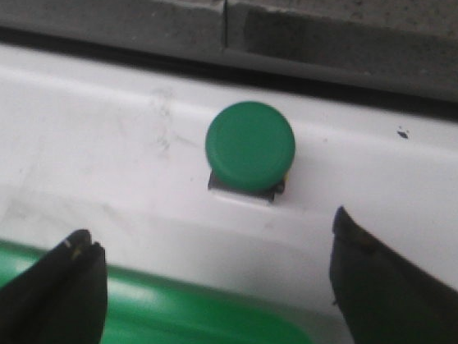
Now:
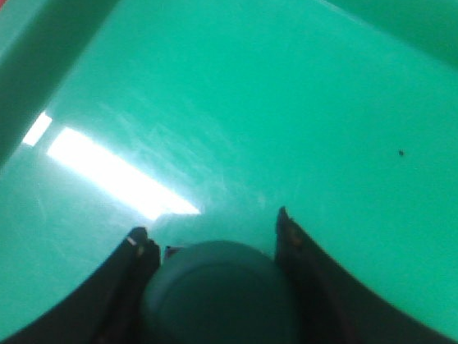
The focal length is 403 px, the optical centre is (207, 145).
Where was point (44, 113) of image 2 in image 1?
out of view
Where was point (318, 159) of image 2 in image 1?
out of view
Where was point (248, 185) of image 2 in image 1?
out of view
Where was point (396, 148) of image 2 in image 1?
out of view
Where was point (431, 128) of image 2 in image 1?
out of view
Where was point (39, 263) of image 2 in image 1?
out of view
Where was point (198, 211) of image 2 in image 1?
out of view
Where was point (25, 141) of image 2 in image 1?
out of view
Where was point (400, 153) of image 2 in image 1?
out of view
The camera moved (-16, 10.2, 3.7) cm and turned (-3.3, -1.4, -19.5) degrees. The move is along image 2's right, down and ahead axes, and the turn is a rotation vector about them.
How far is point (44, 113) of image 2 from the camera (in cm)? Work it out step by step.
In image 1: out of view, so can't triangulate
Depth by eye ≈ 18.3 cm
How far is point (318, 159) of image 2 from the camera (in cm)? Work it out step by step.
In image 1: out of view, so can't triangulate
Depth by eye ≈ 18.0 cm
